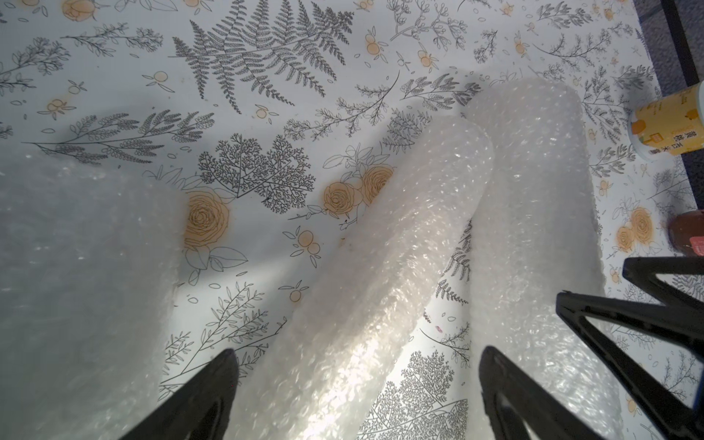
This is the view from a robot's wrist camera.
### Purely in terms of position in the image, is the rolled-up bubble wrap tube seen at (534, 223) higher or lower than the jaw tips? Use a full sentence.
In the image, the rolled-up bubble wrap tube seen at (534, 223) appears higher than the jaw tips.

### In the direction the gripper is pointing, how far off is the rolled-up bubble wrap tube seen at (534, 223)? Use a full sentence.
The axial distance from the jaws to the rolled-up bubble wrap tube seen at (534, 223) is 111 millimeters.

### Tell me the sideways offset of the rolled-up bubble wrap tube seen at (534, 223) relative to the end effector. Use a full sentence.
The arm's lateral step to align the jaws with the rolled-up bubble wrap tube seen at (534, 223) is 142 millimeters right.

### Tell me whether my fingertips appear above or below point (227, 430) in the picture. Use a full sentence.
In the picture, the fingertips are above point (227, 430).

